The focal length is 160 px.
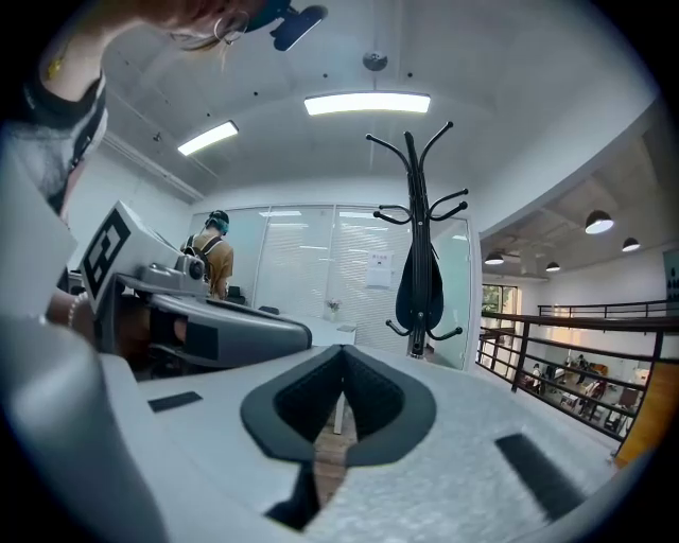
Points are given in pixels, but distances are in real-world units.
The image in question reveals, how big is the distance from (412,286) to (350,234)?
178.0 cm

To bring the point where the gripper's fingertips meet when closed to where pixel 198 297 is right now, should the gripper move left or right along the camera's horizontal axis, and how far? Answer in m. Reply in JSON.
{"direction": "left", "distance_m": 0.120}

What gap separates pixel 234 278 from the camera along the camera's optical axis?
227.6 centimetres

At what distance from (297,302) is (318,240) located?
91.4 cm

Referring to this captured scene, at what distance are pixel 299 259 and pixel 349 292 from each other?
2.730 feet

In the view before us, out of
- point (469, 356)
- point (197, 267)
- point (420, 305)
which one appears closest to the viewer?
point (197, 267)

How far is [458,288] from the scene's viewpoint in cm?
211.6

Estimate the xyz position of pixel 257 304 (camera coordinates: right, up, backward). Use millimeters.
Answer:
(-1259, -557, -2153)

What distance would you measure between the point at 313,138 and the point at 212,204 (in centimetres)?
240.7

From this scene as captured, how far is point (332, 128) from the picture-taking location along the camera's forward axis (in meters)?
2.059

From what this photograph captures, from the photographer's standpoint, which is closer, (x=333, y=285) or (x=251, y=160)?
(x=333, y=285)

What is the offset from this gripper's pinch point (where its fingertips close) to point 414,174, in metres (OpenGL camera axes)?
(0.234, 0.348, -0.335)

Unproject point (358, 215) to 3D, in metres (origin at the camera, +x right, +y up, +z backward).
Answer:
(0.218, 0.732, -2.201)

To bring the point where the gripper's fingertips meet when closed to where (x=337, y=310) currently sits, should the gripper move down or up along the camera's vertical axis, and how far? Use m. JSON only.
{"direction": "down", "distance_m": 0.503}

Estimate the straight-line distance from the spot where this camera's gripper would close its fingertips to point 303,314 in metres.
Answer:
2.089

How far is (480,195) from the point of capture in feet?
6.130

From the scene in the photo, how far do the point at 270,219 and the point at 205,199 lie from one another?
2019 mm

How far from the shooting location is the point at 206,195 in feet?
8.954

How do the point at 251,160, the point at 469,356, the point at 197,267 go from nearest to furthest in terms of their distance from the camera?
the point at 197,267, the point at 469,356, the point at 251,160

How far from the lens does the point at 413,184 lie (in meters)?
0.437

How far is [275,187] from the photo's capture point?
248.1 centimetres

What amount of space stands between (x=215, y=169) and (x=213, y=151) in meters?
0.489

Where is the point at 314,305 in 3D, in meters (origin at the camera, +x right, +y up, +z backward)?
(-0.372, -0.513, -2.051)

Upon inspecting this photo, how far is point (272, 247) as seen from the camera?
228.0 cm

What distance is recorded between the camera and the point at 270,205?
7.913ft

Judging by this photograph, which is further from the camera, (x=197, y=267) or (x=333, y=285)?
(x=333, y=285)

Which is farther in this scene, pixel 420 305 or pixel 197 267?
pixel 420 305
